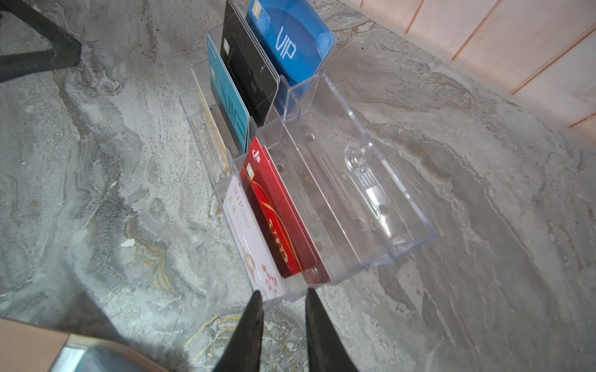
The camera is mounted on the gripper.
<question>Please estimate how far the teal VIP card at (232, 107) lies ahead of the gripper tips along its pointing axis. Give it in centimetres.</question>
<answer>11.7 cm</answer>
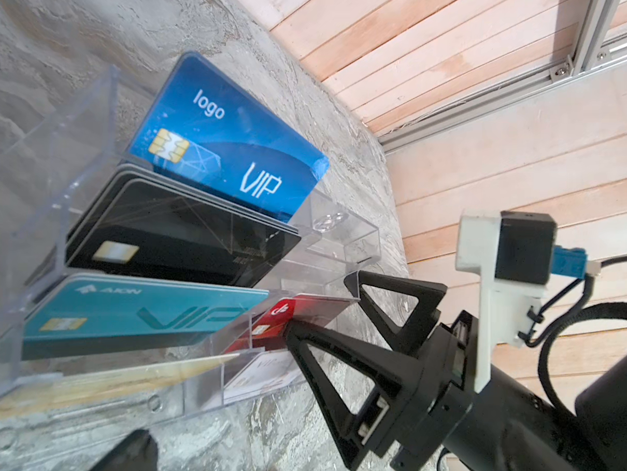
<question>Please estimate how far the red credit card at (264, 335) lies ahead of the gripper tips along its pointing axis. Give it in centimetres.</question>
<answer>9.5 cm</answer>
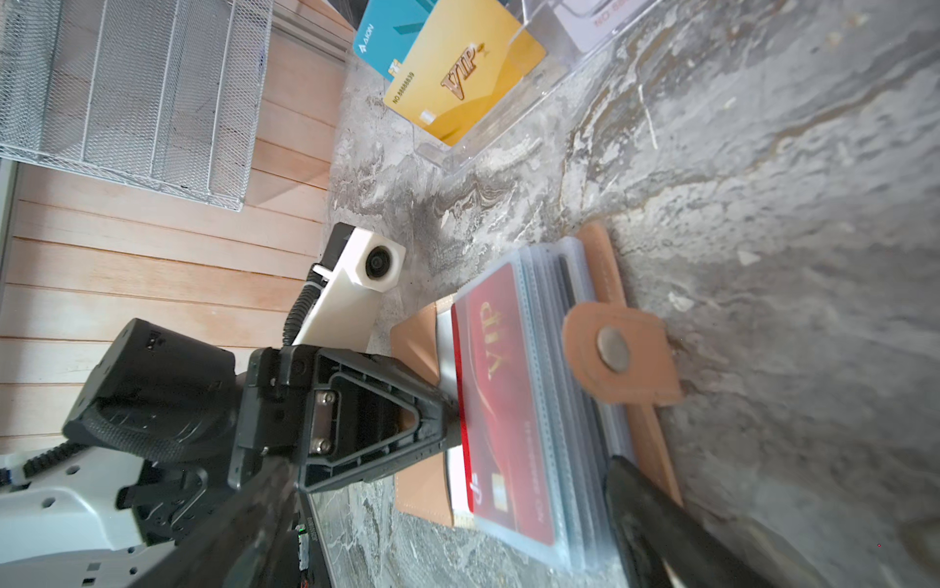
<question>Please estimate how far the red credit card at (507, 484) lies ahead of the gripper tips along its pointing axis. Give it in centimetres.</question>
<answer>1.1 cm</answer>
